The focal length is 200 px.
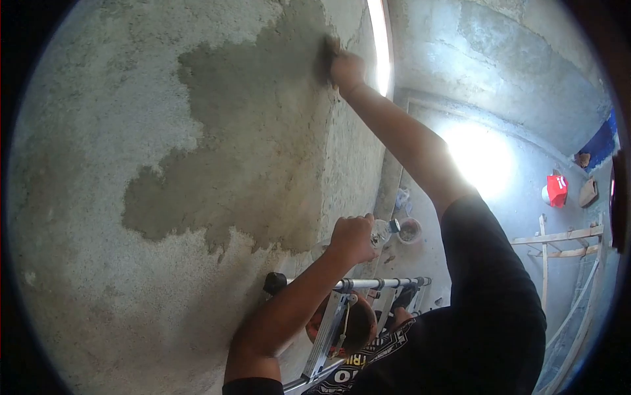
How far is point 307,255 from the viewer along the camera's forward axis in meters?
0.569

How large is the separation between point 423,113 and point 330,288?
2.674 m

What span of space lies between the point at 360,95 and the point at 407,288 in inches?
47.36

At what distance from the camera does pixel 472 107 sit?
177.7 cm

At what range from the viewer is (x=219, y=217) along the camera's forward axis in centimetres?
23.1

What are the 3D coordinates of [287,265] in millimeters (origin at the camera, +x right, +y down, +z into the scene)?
(-68, 154, 467)

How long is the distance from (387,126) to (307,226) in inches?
12.48

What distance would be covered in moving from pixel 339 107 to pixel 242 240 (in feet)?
1.461

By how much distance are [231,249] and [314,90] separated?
338mm

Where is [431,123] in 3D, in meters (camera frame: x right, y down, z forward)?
(1.539, -1.024, 2.222)

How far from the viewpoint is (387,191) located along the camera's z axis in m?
2.018

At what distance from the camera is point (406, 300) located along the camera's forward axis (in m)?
1.068

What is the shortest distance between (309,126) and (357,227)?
0.743 feet

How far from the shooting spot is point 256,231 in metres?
0.315

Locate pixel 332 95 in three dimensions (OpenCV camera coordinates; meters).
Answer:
(0.044, -0.271, 0.471)

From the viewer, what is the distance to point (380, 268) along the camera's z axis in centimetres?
190.6

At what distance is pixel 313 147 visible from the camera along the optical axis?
0.440 meters

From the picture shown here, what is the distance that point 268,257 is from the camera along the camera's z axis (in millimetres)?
375
